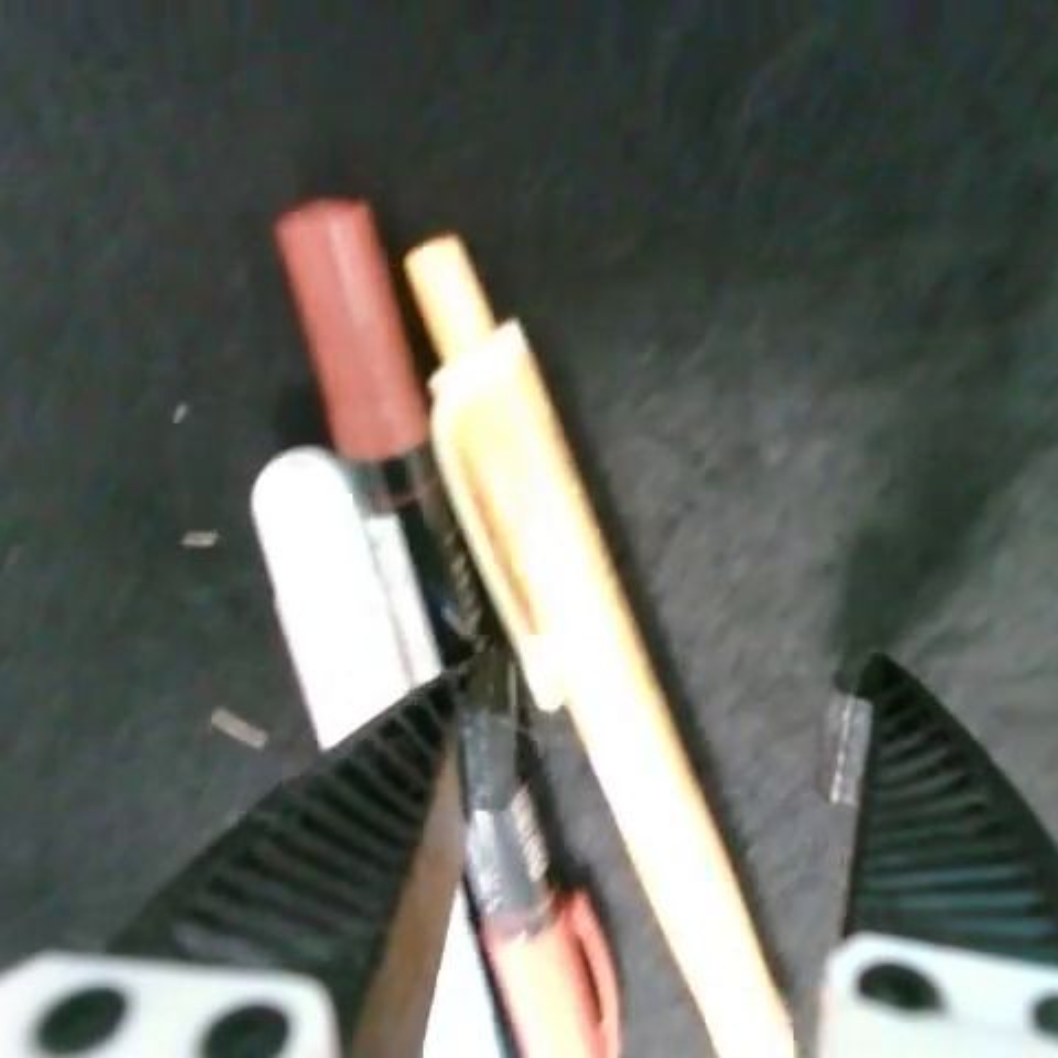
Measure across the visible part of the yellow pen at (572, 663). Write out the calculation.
Physical size ≈ 1.6 cm
Edge pixels: (529, 680), (640, 637)
Apparent size = √((640 - 529)² + (680 - 637)²) = 119 px
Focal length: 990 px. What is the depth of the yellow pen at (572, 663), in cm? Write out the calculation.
Depth = focal length · physical size / apparent size = 990 · 1.6 / 119 = 13.3 cm
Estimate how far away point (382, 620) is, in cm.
13.1
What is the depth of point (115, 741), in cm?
15.0
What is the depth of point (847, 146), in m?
0.114
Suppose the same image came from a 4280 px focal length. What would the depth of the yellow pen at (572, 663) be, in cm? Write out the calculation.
Depth = focal length · physical size / apparent size = 4280 · 1.6 / 119 = 57.5 cm
